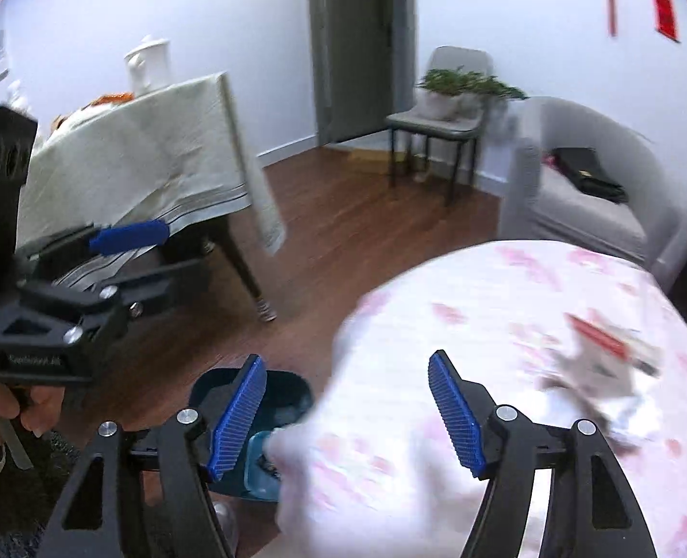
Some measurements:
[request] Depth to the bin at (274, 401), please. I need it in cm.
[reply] Approximately 57.7 cm.
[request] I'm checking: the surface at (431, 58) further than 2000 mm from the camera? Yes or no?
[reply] No.
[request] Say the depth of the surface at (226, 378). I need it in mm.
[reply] Looks like 487 mm.
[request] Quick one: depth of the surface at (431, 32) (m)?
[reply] About 1.166 m from the camera.
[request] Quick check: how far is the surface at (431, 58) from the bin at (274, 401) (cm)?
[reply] Roughly 170.8 cm in a straight line.
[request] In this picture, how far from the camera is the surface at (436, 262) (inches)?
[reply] It's about 11.5 in away.
